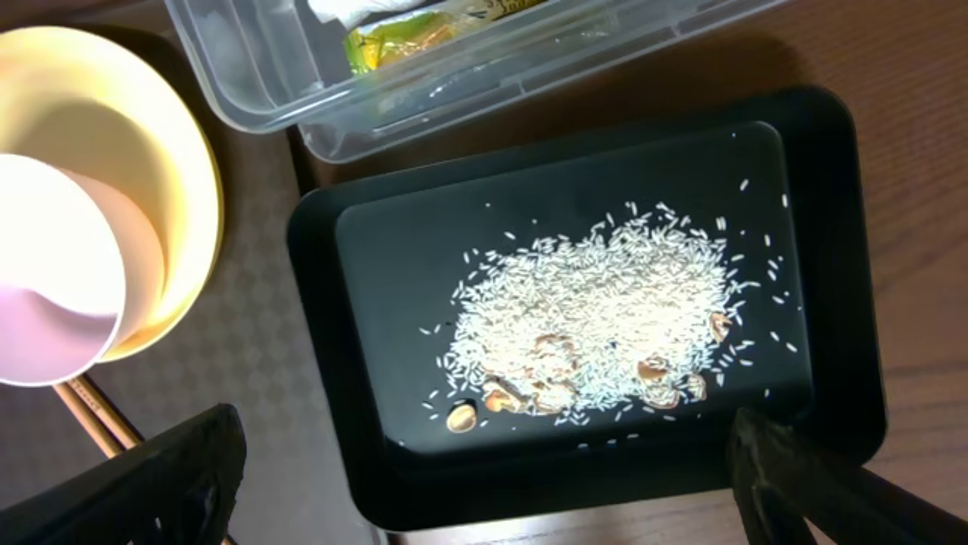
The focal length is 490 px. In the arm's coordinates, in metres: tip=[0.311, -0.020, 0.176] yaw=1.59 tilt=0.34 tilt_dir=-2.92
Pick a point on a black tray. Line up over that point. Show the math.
Black tray: at (819, 167)
Going straight down, the gripper lands at: (504, 301)
Offset right in the picture ≈ 0.154 m
Offset up in the picture ≈ 0.071 m
Picture right, in the arm's axes = (cos(yaw), sin(yaw)) = (cos(1.59), sin(1.59)) = (-0.019, 1.000)
Picture up, in the arm's axes = (-sin(yaw), cos(yaw)) = (-1.000, -0.019)
Move = offset right × picture right + offset up × picture up = 0.154 × (-0.019, 1.000) + 0.071 × (-1.000, -0.019) = (-0.074, 0.153) m
Target = tip + move = (0.311, -0.020) + (-0.074, 0.153) = (0.237, 0.133) m
Distance to move = √((-0.074)² + 0.153²) = 0.170 m
Already lined up (within 0.02 m)? 0.170 ≥ 0.02, so no
